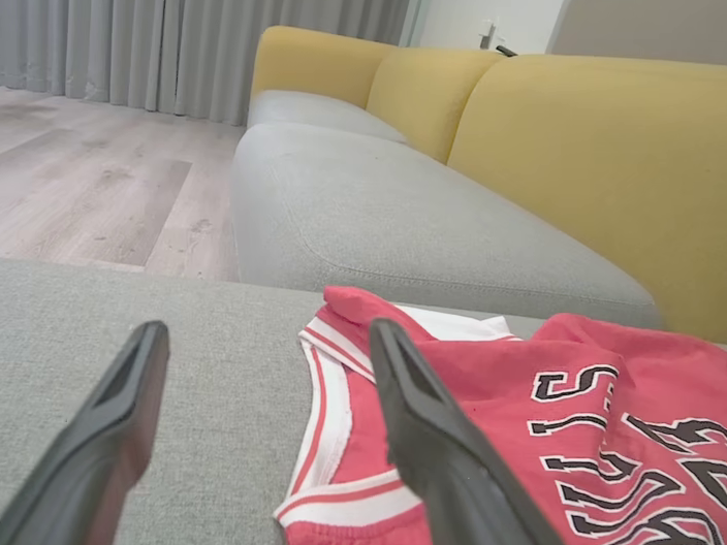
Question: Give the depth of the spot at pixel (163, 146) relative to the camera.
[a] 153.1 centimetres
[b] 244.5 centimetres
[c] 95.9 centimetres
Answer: [b] 244.5 centimetres

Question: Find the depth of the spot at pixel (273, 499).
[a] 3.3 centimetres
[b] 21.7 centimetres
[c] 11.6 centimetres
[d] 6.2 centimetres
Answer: [b] 21.7 centimetres

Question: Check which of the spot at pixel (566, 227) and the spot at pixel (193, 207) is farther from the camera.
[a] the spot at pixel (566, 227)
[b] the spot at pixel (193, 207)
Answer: [b] the spot at pixel (193, 207)

